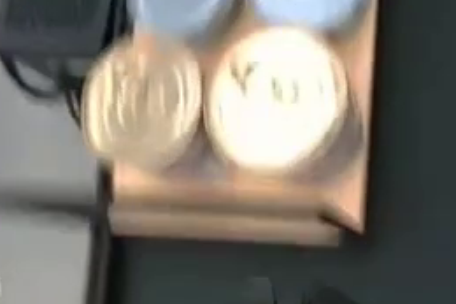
The camera's distance to the gold-topped tin seen at x=279, y=97 comes out to 33 cm.
The distance between the lens and the wooden board seen at x=216, y=202 is 41 cm.
Measured across, the gold-topped tin seen at x=279, y=97 comes to 8 cm.
